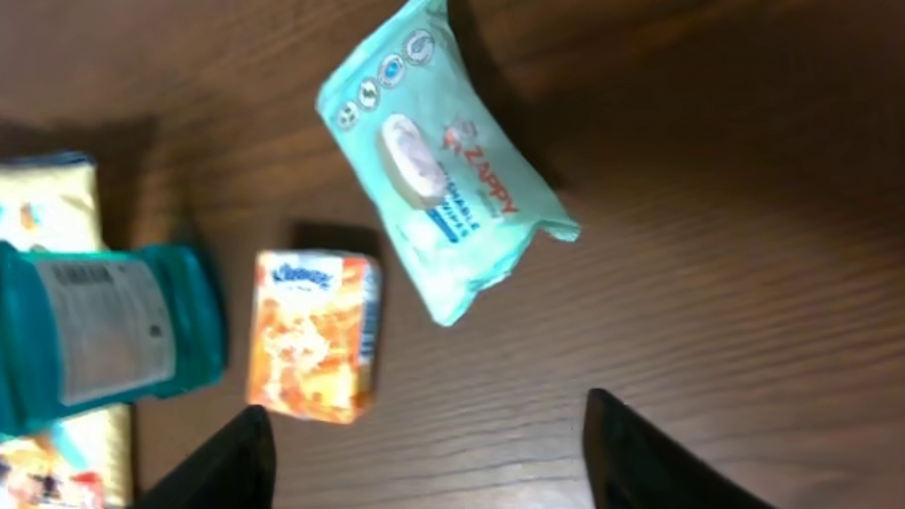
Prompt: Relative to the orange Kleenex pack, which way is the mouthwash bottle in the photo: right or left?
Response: left

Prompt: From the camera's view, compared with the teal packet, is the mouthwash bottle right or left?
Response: left

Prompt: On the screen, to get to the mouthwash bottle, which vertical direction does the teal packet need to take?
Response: down

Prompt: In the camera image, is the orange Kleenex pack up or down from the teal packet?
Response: down

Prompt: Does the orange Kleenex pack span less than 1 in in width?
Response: nope

